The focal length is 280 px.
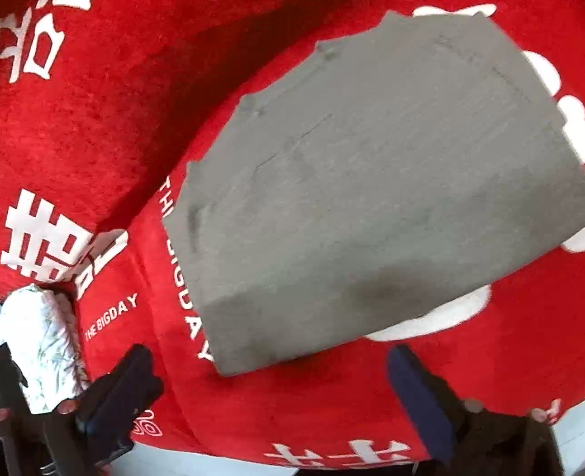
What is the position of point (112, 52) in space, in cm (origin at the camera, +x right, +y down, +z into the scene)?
(-18.9, -21.3, 20.9)

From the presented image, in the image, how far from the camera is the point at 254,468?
96.1 centimetres

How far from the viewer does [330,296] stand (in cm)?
23.8

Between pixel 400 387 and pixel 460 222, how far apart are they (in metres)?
0.147

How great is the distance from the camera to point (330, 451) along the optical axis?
0.248 metres

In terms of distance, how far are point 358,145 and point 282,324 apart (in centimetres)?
18.1

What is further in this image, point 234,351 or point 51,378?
point 51,378

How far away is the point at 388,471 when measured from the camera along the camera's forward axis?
247 millimetres

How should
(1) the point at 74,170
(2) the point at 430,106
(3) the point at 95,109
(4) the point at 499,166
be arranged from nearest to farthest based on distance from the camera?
(4) the point at 499,166
(2) the point at 430,106
(3) the point at 95,109
(1) the point at 74,170

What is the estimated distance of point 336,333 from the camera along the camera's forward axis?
9.08 inches

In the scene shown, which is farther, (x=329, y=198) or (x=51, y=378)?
(x=51, y=378)

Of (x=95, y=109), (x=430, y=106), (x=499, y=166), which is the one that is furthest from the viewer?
(x=95, y=109)

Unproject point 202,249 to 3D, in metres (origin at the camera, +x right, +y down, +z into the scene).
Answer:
(-0.106, 0.013, 0.319)

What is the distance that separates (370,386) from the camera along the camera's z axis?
22.3 cm

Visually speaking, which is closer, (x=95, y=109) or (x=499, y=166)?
(x=499, y=166)

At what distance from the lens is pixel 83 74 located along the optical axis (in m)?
0.216

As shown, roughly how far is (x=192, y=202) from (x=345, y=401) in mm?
289

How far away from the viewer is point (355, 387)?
23.0cm

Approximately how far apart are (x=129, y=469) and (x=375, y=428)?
112.04 inches

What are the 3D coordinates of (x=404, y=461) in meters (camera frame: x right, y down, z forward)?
(0.136, 0.246, 0.222)

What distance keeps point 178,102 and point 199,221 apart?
15.7cm

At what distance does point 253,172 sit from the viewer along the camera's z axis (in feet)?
0.969

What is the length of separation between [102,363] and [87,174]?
456mm
